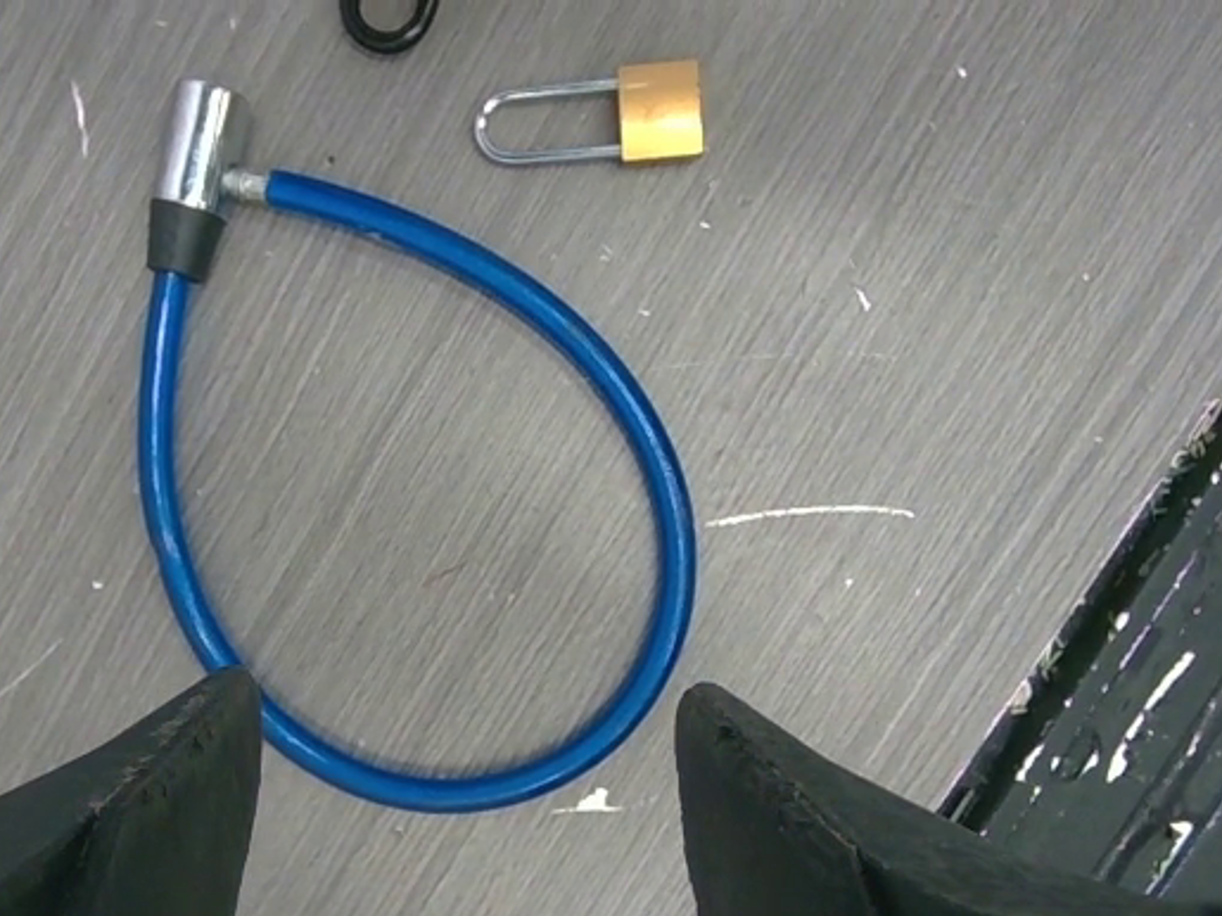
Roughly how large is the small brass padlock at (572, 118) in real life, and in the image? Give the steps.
Real span ≈ 7.4 cm
Edges: (474, 126), (701, 108)
Span in the image = √((701 − 474)² + (126 − 108)²) = 228 px
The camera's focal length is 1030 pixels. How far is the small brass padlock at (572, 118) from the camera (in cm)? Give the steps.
Distance from the camera = focal length × real span ÷ span in the image = 1030 × 7.4 ÷ 228 = 33.4 cm
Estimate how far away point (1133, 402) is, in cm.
33.4
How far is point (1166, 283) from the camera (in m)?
0.331
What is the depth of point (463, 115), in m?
0.341
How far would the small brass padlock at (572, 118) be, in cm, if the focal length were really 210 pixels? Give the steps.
Distance from the camera = focal length × real span ÷ span in the image = 210 × 7.4 ÷ 228 = 6.8 cm
